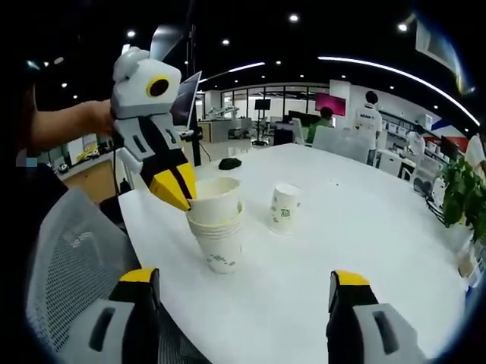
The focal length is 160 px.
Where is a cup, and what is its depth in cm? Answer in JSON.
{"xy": [285, 200], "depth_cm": 28.1}
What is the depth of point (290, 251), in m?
0.266
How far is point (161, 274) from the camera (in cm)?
21.1
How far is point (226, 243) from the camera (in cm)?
18.5
